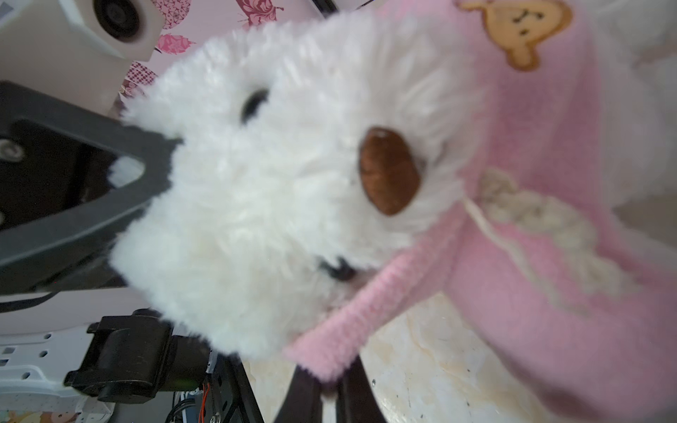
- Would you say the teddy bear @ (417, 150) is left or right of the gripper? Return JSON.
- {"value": "right"}
